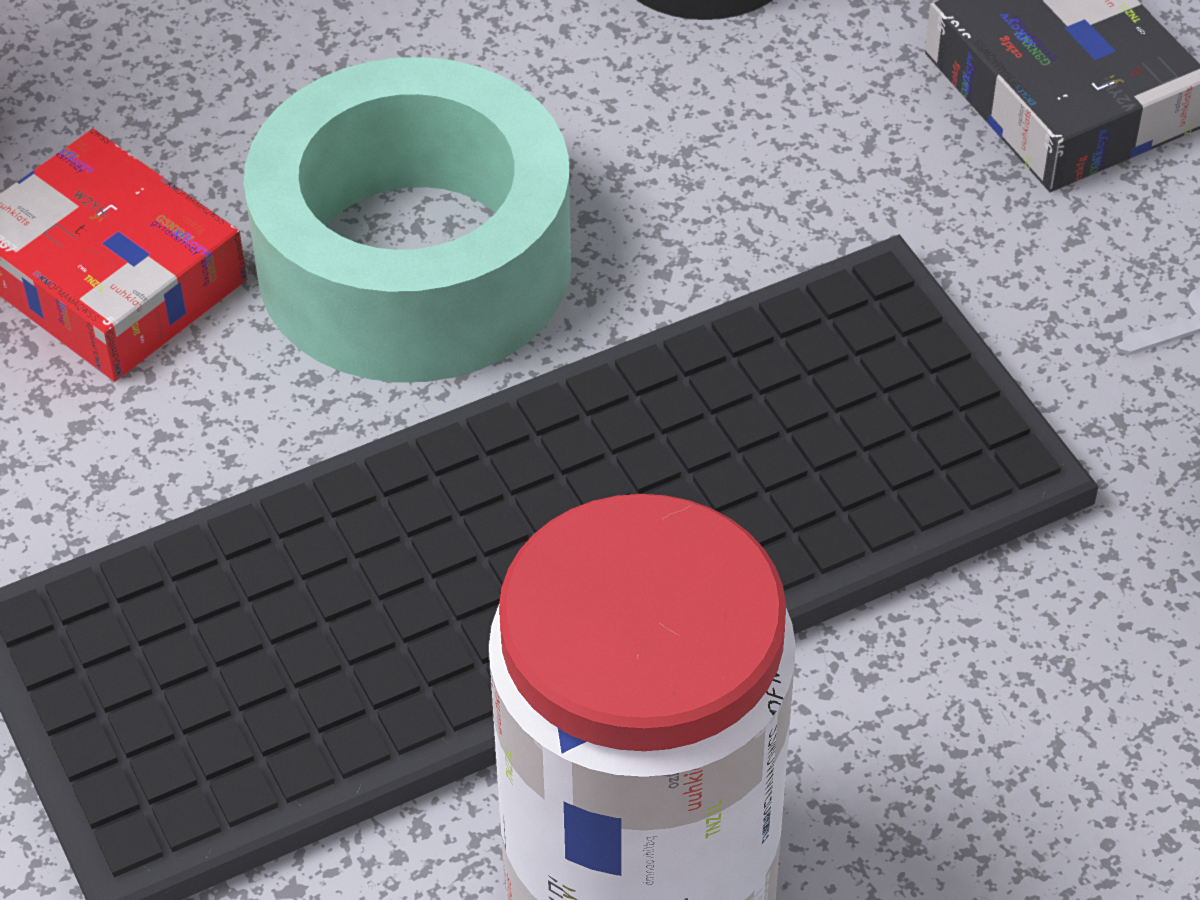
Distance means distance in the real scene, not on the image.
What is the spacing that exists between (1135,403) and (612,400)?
0.602 ft

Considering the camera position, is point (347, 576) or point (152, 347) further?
point (152, 347)

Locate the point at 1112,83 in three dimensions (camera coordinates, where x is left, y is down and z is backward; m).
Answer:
(-0.190, -0.136, -1.060)

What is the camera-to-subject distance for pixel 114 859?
869 mm

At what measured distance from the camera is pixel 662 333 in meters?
1.003

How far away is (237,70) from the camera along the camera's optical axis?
3.633 feet

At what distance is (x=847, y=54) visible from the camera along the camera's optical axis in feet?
3.643

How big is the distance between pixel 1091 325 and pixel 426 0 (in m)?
0.298

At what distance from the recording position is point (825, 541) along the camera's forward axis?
0.942m

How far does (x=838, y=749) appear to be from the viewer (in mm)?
912

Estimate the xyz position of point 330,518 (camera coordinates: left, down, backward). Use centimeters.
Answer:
(9.0, 2.3, -95.3)

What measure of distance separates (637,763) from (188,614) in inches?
9.03

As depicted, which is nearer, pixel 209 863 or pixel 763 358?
pixel 209 863

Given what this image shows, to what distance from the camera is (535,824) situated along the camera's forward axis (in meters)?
0.796

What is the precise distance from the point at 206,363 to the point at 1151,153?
0.361 m

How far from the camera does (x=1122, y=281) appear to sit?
103.6 centimetres

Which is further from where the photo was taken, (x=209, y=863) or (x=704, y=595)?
(x=209, y=863)
